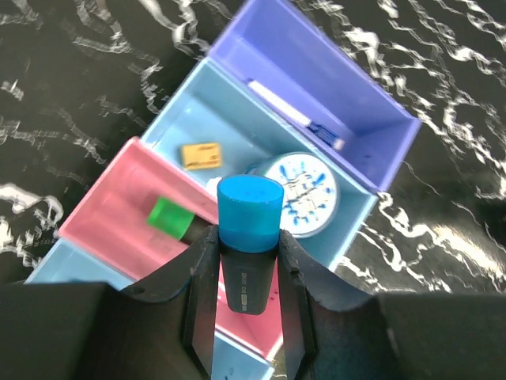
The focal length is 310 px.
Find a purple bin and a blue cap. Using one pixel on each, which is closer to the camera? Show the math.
Purple bin: at (271, 47), depth ~ 27.5 cm
Blue cap: at (250, 199), depth ~ 11.1 cm
Comparison: 11.1 < 27.5
Closer: blue cap
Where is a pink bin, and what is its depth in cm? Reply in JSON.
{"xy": [106, 225], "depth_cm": 25.1}
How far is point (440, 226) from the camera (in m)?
0.361
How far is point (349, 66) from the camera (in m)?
0.247
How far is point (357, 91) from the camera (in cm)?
26.6
